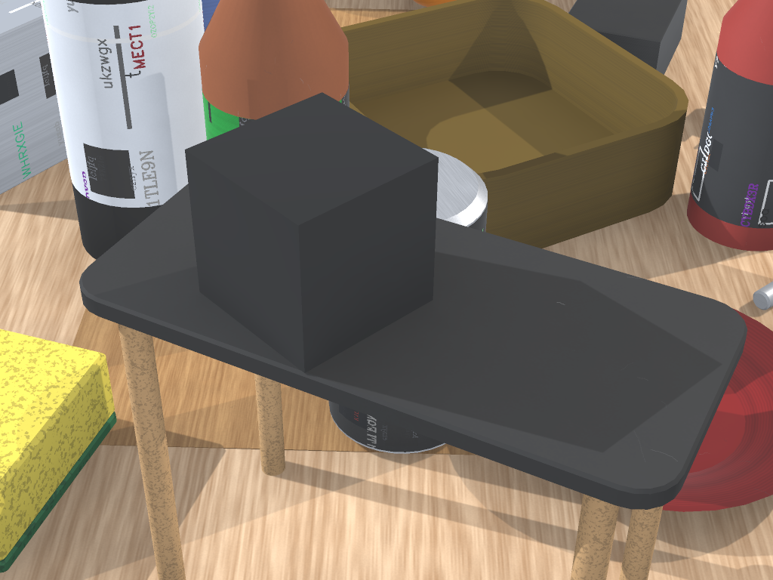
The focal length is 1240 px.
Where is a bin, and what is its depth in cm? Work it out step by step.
Location: (524, 109)
Edges: (369, 21), (658, 207)
Size in pixels = √((658 − 369)² + (207 − 21)²) = 344 px
Actual size ≈ 21.3 cm
Depth = focal length × actual size ÷ size in pixels = 1240 × 21.3 ÷ 344 = 76.8 cm
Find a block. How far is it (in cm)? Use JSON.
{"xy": [313, 226], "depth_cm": 33.8}
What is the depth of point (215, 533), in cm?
50.9
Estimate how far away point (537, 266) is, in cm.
40.8
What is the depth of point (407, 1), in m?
0.922
